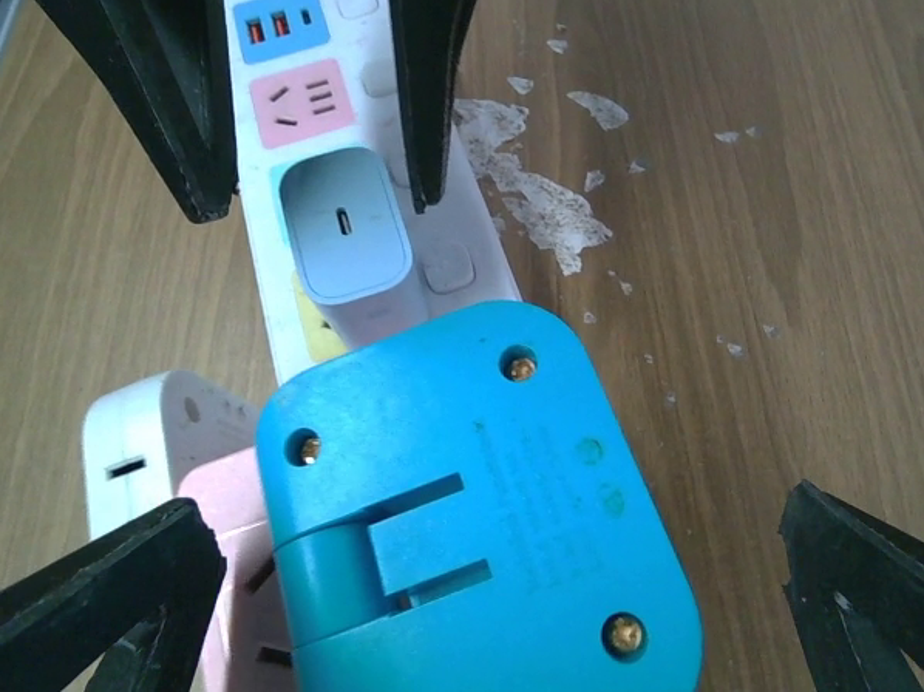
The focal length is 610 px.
If the right side of the image is trimmed away right up to the gripper, is the pink block at (300, 104) removed?
[A] yes
[B] no
Answer:
B
Suppose two grippers wait at opposite side edges of the image. Which one, right or left, has the longer reach to the socket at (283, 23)?
[A] left
[B] right
Answer:
B
Slicing the image top to bottom at a point between the pink block at (300, 104) and the blue adapter, would the blue adapter be in the right or left half?
[A] left
[B] right
Answer:
B
Suppose a hand passes sideways just in front of the lens, blocking the blue adapter later than the socket. From which side, left or right, did it enter?
[A] left
[B] right
Answer:
A
If the two objects were slid sideways until they lined up along the camera's line of sight, which would be blocked from view, the blue adapter or the socket?
[A] the socket
[B] the blue adapter
Answer:
A
